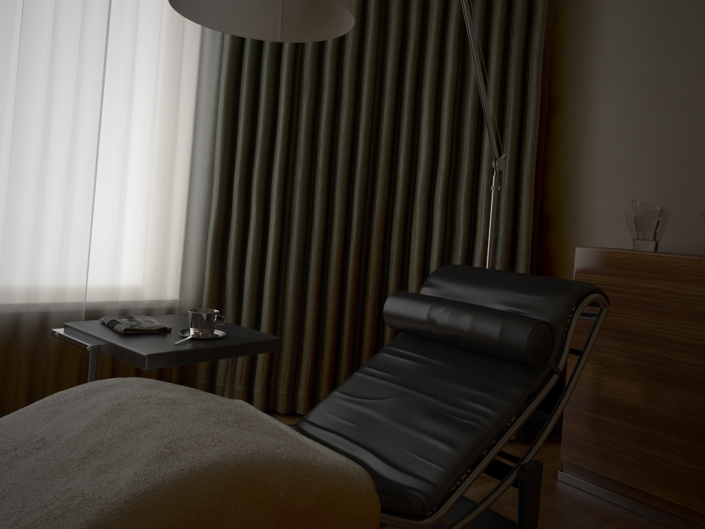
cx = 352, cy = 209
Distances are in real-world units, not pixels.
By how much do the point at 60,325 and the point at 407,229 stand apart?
5.18ft

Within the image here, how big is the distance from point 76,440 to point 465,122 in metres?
2.14

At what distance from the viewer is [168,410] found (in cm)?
124

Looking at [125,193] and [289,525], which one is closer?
[289,525]

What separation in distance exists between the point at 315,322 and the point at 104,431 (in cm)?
169

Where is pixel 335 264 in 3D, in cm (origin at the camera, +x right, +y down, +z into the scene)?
(-8, 25, 282)

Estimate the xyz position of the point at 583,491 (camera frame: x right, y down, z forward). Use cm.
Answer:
(85, 104, 224)

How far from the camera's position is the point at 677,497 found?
1.99 metres

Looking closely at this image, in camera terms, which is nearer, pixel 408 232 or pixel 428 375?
pixel 428 375

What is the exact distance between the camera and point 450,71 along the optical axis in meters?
2.81

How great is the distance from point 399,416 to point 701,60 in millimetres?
1893

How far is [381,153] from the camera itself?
112 inches

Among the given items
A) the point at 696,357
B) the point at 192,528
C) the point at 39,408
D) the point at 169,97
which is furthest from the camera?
the point at 169,97

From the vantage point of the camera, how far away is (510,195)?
9.02 ft

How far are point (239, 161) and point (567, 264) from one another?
5.26ft

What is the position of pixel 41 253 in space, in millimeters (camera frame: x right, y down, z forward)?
(-1275, 178, 2494)

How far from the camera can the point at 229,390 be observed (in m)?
2.21

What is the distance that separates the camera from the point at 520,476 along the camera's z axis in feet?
5.07

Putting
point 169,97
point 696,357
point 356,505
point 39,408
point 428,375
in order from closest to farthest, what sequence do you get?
point 356,505
point 39,408
point 428,375
point 696,357
point 169,97

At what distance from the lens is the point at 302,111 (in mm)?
2839

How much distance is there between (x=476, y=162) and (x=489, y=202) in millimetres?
215

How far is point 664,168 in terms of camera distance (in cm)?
252
